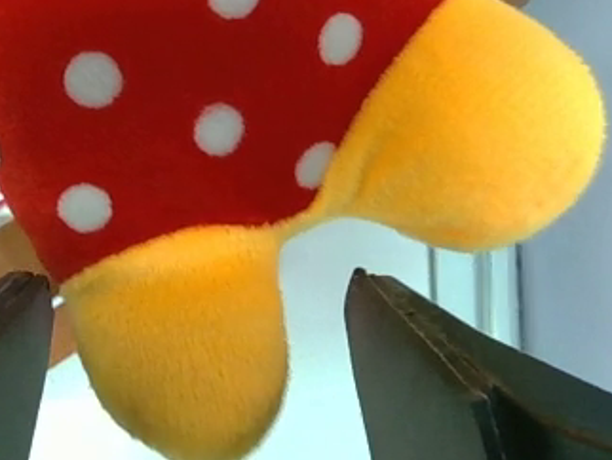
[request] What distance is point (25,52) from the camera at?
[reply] 9.9 cm
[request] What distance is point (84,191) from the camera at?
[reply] 10.7 cm
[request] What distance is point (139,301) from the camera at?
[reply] 11.1 cm
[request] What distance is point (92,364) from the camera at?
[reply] 11.6 cm
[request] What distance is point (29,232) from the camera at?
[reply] 11.6 cm
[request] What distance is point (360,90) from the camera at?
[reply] 11.7 cm
